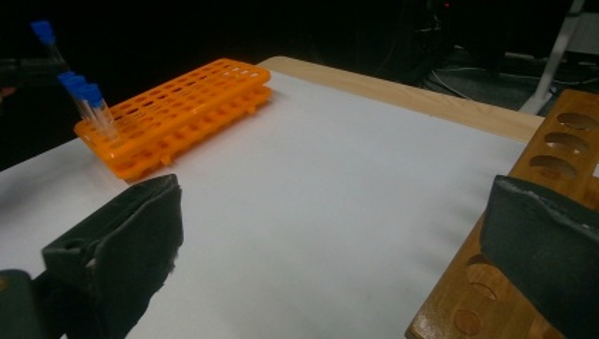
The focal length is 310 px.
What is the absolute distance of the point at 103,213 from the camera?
65 millimetres

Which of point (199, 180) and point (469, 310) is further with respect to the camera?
point (199, 180)

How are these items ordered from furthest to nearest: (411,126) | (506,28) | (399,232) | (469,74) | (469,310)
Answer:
(469,74), (506,28), (411,126), (399,232), (469,310)

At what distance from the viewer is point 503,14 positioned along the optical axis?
1336 mm

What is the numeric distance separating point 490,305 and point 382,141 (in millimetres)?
249

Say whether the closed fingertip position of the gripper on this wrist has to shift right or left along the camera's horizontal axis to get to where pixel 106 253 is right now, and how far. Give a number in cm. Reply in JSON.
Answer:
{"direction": "left", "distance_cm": 4.5}

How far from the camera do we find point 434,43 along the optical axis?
1.708m

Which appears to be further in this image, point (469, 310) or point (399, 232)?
point (399, 232)

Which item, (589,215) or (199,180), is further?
(199,180)

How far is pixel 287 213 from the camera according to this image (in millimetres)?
293

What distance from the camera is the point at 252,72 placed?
1.466ft

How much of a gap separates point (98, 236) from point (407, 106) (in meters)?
0.448

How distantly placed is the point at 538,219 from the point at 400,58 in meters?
1.666

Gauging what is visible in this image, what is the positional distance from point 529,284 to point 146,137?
14.13 inches

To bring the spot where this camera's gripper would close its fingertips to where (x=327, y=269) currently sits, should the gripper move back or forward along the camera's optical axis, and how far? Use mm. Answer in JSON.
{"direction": "forward", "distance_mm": 130}

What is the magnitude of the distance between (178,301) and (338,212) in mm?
152

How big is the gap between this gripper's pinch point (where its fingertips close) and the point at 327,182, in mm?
206

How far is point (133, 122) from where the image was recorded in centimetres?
37.4

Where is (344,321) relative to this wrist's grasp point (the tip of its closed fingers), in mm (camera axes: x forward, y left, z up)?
(98, -22, -98)

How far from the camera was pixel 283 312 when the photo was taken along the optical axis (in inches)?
8.68

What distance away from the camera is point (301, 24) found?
152.0cm

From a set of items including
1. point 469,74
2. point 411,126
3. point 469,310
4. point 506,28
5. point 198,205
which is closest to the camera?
point 469,310

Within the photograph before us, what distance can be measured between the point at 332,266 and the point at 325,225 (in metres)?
0.042

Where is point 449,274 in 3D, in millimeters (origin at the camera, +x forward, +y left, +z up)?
(137, -68, -48)

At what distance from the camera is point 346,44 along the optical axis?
1.487m

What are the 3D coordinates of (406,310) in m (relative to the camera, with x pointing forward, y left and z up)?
(0.210, -0.074, -0.097)

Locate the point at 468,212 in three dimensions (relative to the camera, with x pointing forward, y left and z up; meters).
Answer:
(0.266, -0.147, -0.038)
